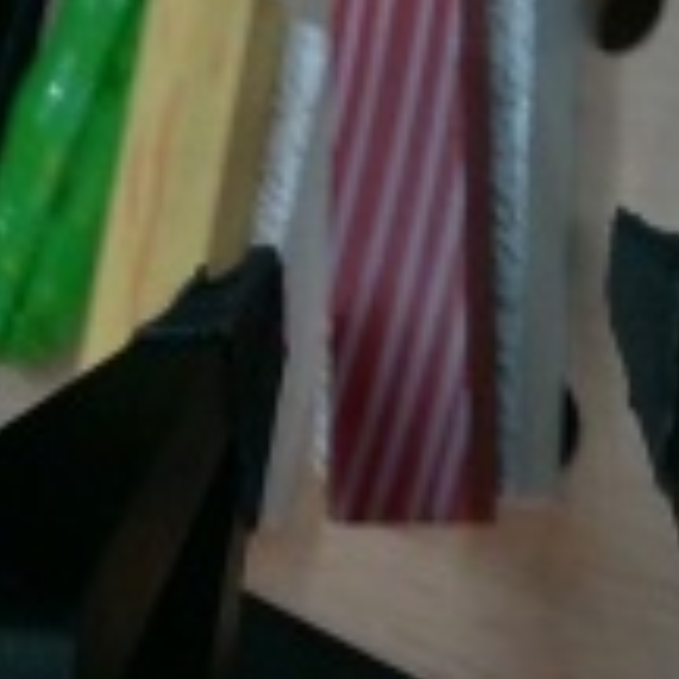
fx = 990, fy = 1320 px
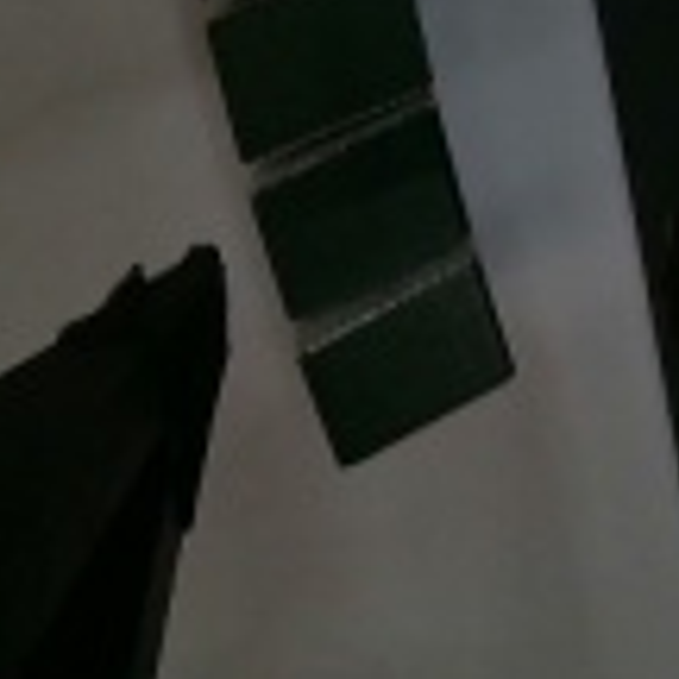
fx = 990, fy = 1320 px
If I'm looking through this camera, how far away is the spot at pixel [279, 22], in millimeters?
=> The photo places the spot at pixel [279, 22] at a depth of 174 millimetres.
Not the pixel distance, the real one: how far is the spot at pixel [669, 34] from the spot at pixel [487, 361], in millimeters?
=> A string stretched from the spot at pixel [669, 34] to the spot at pixel [487, 361] would measure 76 millimetres.
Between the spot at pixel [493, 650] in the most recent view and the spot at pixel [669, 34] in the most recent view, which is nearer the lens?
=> Comparing the spot at pixel [669, 34] in the most recent view and the spot at pixel [493, 650] in the most recent view, the smaller distance from the camera belongs to the spot at pixel [669, 34] in the most recent view.
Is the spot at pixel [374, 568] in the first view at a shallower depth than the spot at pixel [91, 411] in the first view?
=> No.
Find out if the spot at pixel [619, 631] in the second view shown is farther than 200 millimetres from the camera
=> Yes.
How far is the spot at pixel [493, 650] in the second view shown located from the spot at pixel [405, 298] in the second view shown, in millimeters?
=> A string stretched from the spot at pixel [493, 650] in the second view shown to the spot at pixel [405, 298] in the second view shown would measure 95 millimetres.
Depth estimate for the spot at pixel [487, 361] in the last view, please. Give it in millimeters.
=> The distance from the camera to the spot at pixel [487, 361] in the last view is 191 millimetres.
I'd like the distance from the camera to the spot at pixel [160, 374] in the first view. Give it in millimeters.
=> The distance from the camera to the spot at pixel [160, 374] in the first view is 107 millimetres.
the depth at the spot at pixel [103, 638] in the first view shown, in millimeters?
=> The distance from the camera to the spot at pixel [103, 638] in the first view shown is 80 millimetres.
